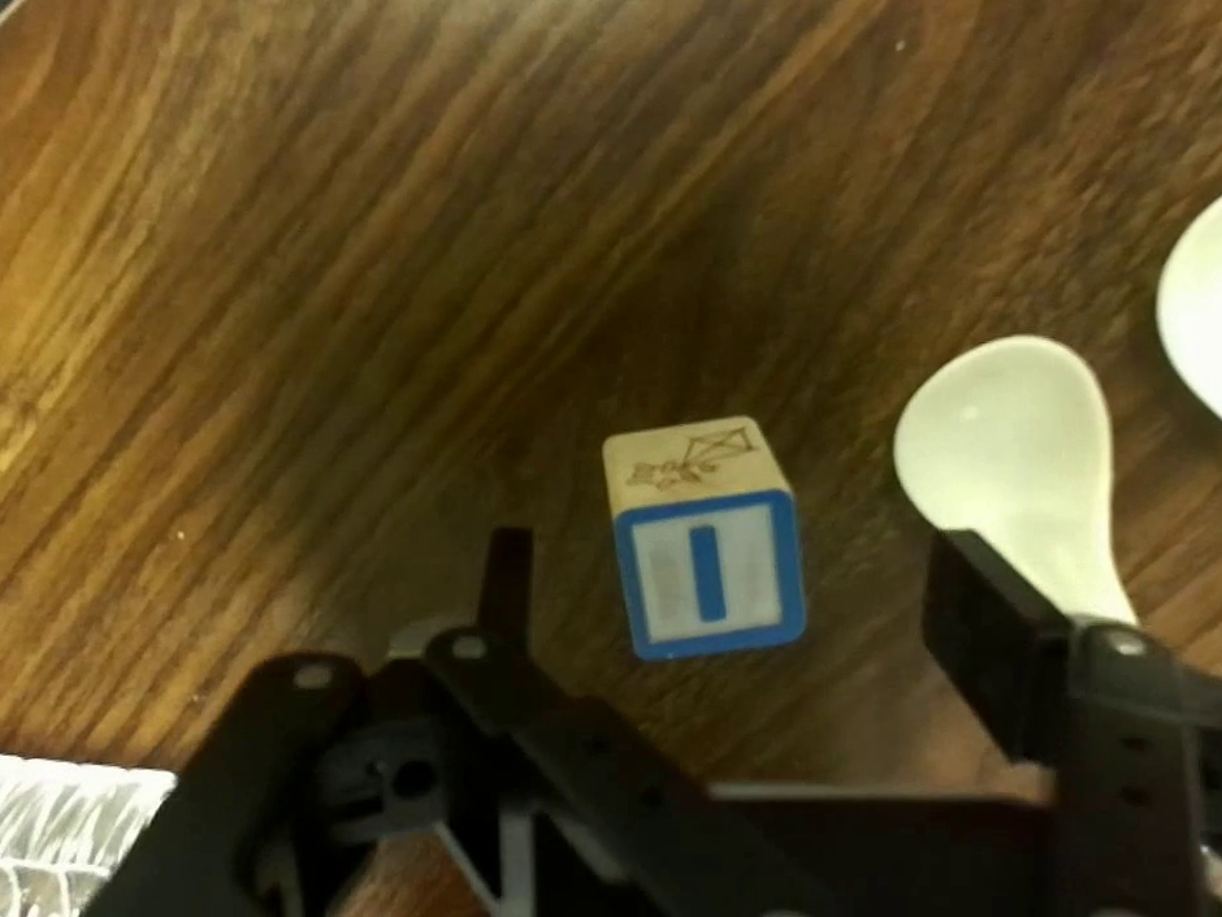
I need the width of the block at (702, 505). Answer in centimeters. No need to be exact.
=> approx. 3 cm
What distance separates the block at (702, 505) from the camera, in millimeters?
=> approx. 151 mm
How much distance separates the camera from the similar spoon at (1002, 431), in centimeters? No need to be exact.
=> approx. 18 cm
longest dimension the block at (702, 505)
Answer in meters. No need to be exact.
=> approx. 0.04 m
